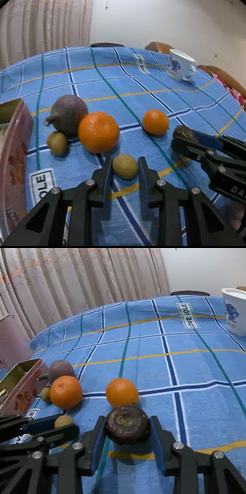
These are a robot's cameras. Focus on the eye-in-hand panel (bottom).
The vector from the dark brown wrinkled fruit at (128, 423) to the point at (162, 302) has a length of 337 mm.
In this image, the depth of the dark brown wrinkled fruit at (128, 423) is roughly 103 mm.
The estimated depth of the point at (175, 406) from the camera is 137 mm.
The camera sees the point at (162, 302) at a depth of 330 mm.
The camera sees the point at (184, 401) at a depth of 138 mm.
The image puts the point at (56, 386) at a depth of 168 mm.
The point at (181, 277) appears at a camera distance of 1841 mm.
Ranking the point at (242, 395) and the point at (172, 448) by depth, the farther comes out as the point at (242, 395).
